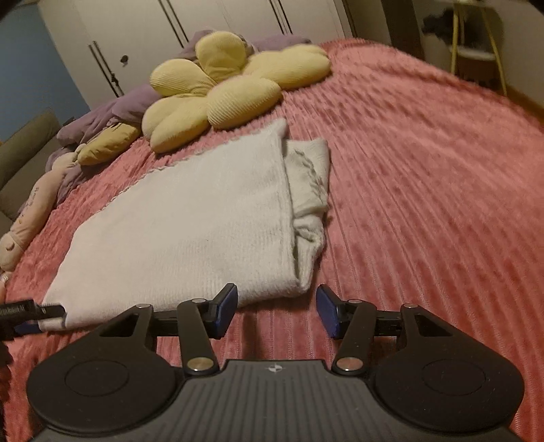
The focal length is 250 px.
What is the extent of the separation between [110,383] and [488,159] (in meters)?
0.31

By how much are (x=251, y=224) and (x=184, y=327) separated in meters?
0.15

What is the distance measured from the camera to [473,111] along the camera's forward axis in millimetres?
235

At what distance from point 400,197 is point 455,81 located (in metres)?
0.31

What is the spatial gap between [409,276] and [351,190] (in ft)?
0.34

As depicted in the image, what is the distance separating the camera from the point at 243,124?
437 mm

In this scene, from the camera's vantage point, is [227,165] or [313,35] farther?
[313,35]

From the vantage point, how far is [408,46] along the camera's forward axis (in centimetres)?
229.0

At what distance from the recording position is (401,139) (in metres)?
0.24

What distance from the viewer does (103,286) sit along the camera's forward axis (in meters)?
0.24

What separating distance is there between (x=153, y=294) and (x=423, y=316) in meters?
0.20

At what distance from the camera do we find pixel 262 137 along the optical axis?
12.74 inches

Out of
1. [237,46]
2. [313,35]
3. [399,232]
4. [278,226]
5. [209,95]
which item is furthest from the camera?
[313,35]

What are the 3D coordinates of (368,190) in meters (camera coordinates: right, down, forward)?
(0.083, -0.035, 0.213)

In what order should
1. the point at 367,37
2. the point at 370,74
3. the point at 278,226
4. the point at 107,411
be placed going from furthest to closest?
the point at 367,37, the point at 370,74, the point at 278,226, the point at 107,411

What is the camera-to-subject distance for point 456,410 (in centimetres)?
3.3

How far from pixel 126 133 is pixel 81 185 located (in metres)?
0.29

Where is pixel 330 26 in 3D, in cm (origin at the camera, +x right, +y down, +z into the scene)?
(44.4, -163.1, 151.8)

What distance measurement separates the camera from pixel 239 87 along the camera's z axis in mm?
441

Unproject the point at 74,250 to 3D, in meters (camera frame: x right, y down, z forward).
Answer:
(-0.337, 0.035, 0.330)

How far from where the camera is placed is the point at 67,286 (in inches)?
10.60

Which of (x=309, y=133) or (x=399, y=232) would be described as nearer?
(x=399, y=232)

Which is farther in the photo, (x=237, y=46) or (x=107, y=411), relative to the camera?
(x=237, y=46)
